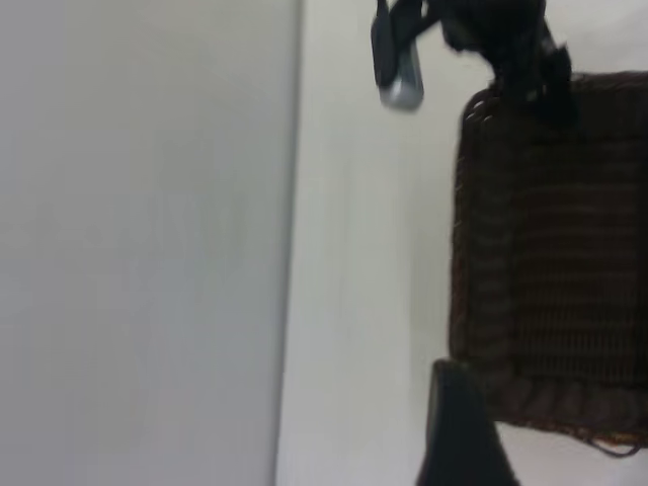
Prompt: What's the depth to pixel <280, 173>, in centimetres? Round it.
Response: 73

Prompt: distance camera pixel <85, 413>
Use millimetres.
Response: 503

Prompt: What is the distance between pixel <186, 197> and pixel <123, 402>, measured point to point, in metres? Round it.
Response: 0.20

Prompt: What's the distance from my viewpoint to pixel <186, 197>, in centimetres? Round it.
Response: 60

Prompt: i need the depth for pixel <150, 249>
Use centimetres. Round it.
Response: 56

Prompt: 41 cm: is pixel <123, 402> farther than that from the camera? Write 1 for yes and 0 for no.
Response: 1

